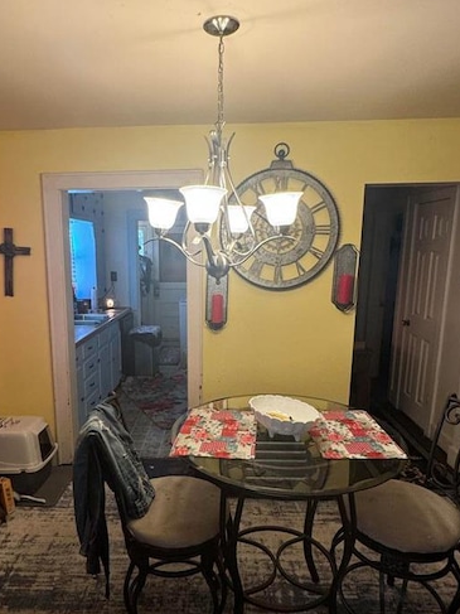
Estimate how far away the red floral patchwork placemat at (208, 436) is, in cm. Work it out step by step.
Edge pixels: (175, 435), (256, 439)
Actual span ≈ 36.6 cm
Apparent span = √((256 − 175)² + (439 − 435)²) = 81 px
Focal length ≈ 410 px
Depth = focal length × actual span / apparent span = 410 × 36.6 / 81 = 185.3 cm
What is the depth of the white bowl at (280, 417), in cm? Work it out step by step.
Edge pixels: (248, 404), (320, 415)
Actual span ≈ 34.1 cm
Apparent span = √((320 − 248)² + (415 − 404)²) = 73 px
Depth = focal length × actual span / apparent span = 410 × 34.1 / 73 = 191.5 cm
